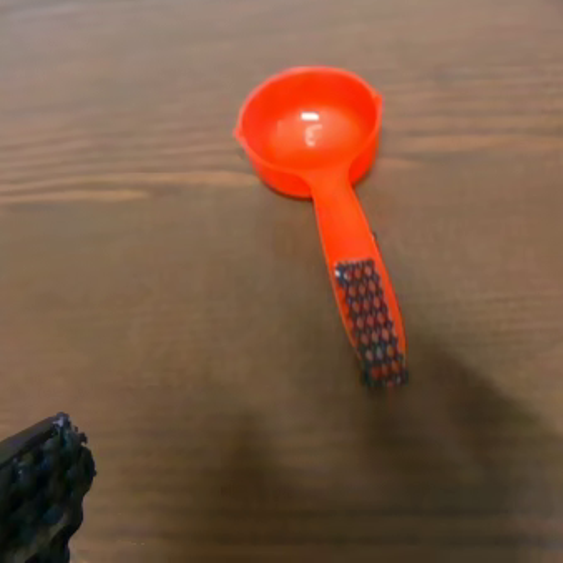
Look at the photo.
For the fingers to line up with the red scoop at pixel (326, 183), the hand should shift 0.1 inches to the left.
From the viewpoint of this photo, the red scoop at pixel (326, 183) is 8.8 inches away.
